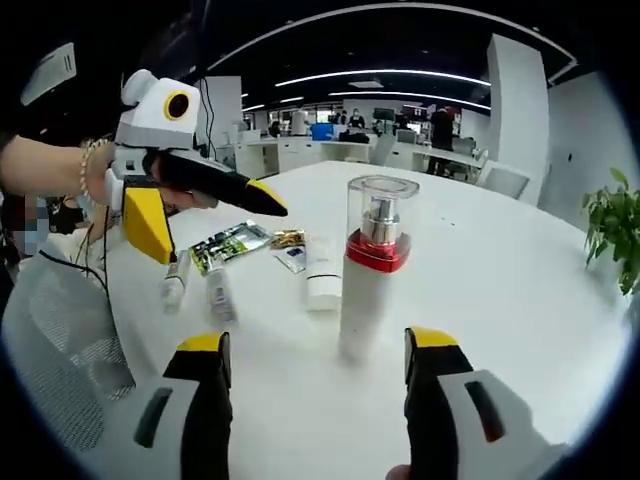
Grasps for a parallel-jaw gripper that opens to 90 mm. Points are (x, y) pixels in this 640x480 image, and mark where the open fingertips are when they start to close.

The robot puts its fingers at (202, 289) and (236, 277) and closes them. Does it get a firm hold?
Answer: Yes

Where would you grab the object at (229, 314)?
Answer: [[204, 298], [238, 288]]

